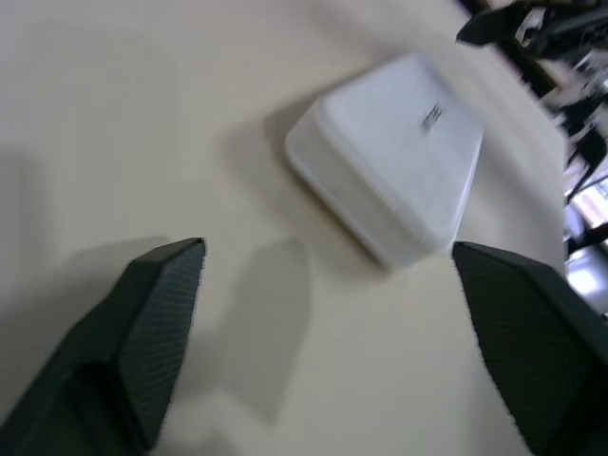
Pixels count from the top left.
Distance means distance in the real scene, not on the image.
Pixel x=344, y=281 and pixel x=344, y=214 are 1 inch apart.
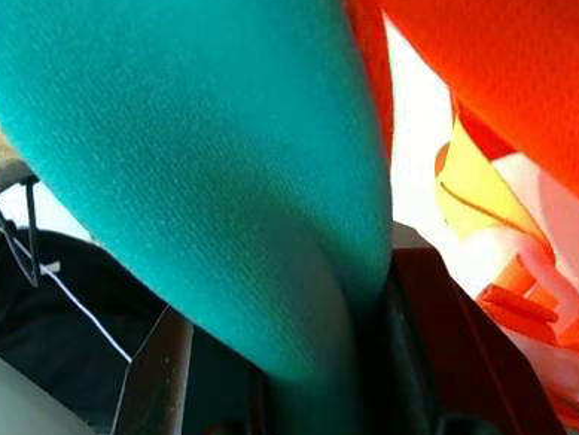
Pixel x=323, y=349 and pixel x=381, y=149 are 1 inch apart.
